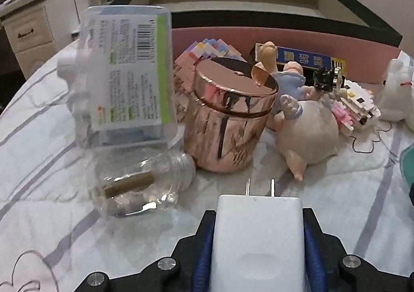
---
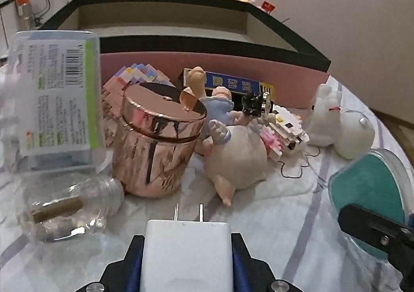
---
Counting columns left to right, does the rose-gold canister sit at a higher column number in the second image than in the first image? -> no
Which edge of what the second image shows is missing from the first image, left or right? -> right
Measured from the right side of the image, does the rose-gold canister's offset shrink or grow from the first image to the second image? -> grow
